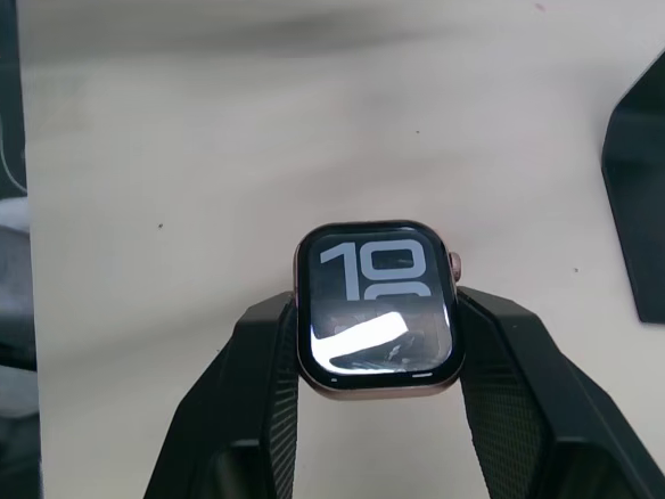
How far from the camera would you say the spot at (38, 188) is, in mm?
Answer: 214 mm.
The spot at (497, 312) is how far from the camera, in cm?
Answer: About 8.0 cm from the camera.
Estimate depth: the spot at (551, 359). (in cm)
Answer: 6.6 cm or so.
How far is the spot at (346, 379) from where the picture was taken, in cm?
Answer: The depth is 8.5 cm.
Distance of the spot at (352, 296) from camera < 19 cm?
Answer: yes
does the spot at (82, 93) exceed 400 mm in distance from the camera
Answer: no
